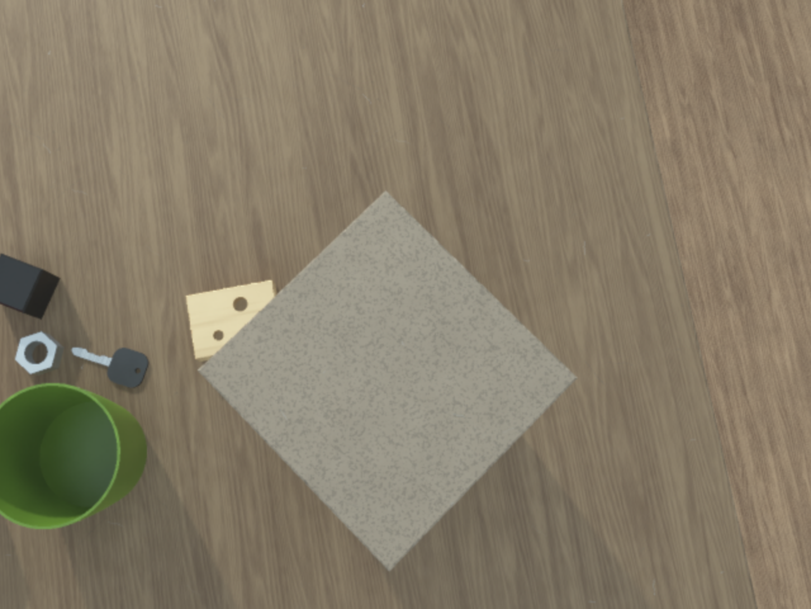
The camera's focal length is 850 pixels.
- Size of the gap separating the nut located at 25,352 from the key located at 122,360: 0.6 cm
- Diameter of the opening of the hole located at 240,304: 1.0 cm
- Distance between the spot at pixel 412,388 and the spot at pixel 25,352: 36.1 cm
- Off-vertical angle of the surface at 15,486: 5 deg
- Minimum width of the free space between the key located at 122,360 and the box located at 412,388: 9.7 cm
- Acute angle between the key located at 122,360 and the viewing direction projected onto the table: 76 deg
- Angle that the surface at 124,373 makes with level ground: 0 deg
